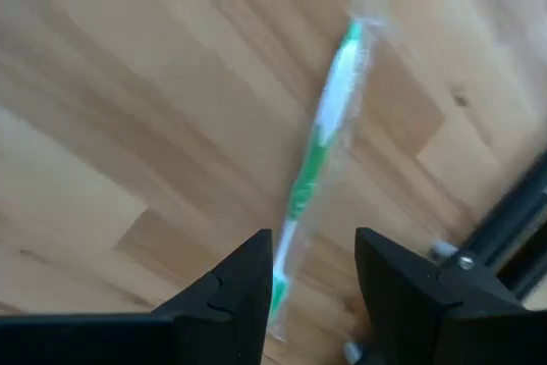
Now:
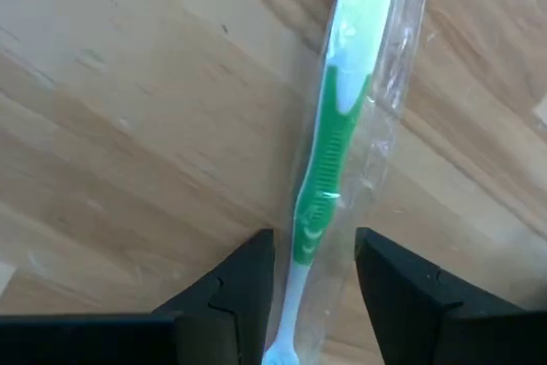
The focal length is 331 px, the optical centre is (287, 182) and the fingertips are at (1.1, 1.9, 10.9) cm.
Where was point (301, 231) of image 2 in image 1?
[294, 201]
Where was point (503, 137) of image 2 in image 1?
[401, 167]
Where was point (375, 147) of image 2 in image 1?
[333, 162]
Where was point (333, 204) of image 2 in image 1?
[312, 189]
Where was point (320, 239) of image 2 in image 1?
[303, 208]
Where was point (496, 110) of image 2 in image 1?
[397, 154]
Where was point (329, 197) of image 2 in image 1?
[311, 185]
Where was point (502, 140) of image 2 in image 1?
[400, 168]
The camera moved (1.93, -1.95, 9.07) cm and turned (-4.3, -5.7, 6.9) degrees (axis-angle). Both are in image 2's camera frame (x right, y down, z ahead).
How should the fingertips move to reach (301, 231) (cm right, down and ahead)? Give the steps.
Match in image 1: (294, 201)
Lens distortion: small
With the camera's turn undone = (294, 201) rotated by (4.3, 5.7, -6.9) degrees = (328, 173)
Shift in y = 173 - 231 = -58 px
Pixels from centre = 173 - 182 = -9 px
Depth = (focal length * move down - pixels from centre * move ahead) / shift = (331 * (-1.95) - (-9) * 9.07) / (-58) = (-645.45 - (-81.63)) / (-58) = -563.82 / (-58) = 9.7 cm
Right of the camera = (x - centre x) * depth / focal length = (301 - 287) * 9.7 / 331 = 0.4 cm
Down from the camera = (y - centre y) * depth / focal length = (231 - 182) * 9.7 / 331 = 1.4 cm
From the fingertips = (right, down, depth) - fingertips = (0.4, 1.4, 9.7) - (1.1, 1.9, 10.9) = (-0.7, -0.5, -1.2) cm
Would the fingertips close on that exact spot? yes
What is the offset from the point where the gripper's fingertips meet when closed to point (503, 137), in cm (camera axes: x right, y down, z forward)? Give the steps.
Match in image 1: (401, 167)
Lens distortion: small
With the camera's turn undone = (401, 167) rotated by (4.3, 5.7, -6.9) degrees = (436, 125)
Shift in x = 436 - 503 = -67 px
Pixels from centre = 436 - 287 = 149 px
Depth = (focal length * move right - pixels from centre * move ahead) / shift = (331 * 1.93 - 149 * 9.07) / (-67) = (638.83 - 1351.43) / (-67) = -712.6 / (-67) = 10.6 cm
Right of the camera = (x - centre x) * depth / focal length = (503 - 287) * 10.6 / 331 = 6.9 cm
Down from the camera = (y - centre y) * depth / focal length = (137 - 182) * 10.6 / 331 = -1.4 cm
From the fingertips = (right, down, depth) - fingertips = (6.9, -1.4, 10.6) - (1.1, 1.9, 10.9) = (5.8, -3.3, -0.3) cm
Would the fingertips close on that exact spot? no
